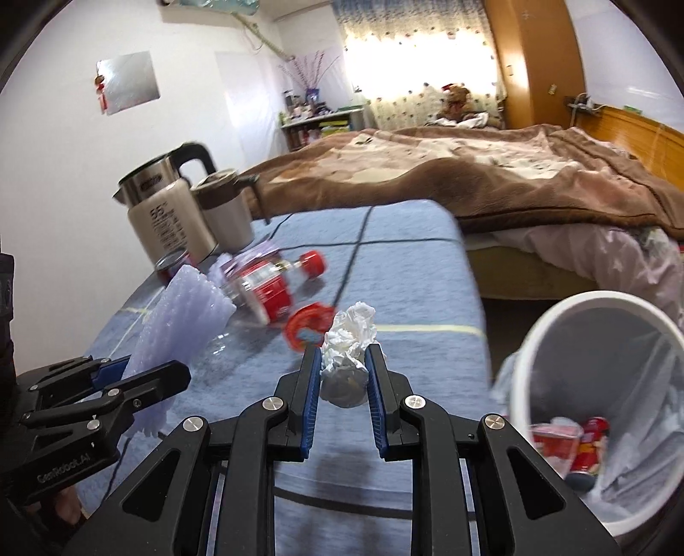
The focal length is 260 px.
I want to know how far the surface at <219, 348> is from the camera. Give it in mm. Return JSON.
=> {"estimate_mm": 252}
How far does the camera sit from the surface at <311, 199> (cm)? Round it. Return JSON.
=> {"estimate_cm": 63}
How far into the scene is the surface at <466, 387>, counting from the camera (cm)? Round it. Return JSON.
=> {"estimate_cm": 17}
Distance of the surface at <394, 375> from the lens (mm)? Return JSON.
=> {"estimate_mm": 95}
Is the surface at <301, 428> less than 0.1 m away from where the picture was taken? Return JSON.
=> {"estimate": true}
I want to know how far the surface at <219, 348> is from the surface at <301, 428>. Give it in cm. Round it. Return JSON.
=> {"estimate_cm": 22}
